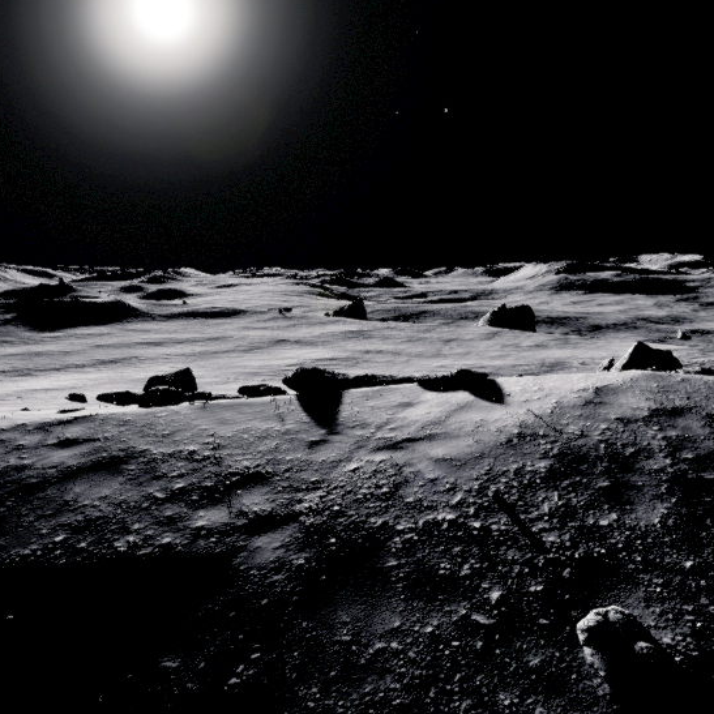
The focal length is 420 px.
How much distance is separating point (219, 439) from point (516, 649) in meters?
5.20

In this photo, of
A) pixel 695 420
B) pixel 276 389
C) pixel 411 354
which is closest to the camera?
pixel 695 420

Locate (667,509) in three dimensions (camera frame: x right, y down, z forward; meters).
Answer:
(3.26, 1.61, 4.20)

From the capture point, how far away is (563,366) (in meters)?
53.0

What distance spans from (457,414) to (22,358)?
256ft

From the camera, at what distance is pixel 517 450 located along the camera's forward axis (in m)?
5.51

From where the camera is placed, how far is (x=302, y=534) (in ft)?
14.7

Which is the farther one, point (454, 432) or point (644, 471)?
point (454, 432)

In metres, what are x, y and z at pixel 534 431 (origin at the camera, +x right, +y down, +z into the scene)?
(2.58, 1.09, 5.93)

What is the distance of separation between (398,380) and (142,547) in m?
6.48

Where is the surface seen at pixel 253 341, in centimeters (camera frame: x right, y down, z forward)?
(-1954, -279, 8049)

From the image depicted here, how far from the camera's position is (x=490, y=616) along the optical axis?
3300mm

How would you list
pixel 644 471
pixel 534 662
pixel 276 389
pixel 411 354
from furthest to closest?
pixel 411 354 > pixel 276 389 > pixel 644 471 > pixel 534 662

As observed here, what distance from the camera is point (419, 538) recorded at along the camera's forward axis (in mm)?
4214

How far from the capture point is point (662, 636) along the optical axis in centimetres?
298

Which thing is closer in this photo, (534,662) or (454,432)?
(534,662)

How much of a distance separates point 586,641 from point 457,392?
564 cm

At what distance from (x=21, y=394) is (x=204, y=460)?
43069mm

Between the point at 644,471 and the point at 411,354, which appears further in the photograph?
the point at 411,354

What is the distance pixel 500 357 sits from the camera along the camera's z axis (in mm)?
61063

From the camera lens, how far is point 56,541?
4.62 meters

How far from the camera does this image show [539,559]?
3.79m

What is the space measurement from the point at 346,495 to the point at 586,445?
327 cm
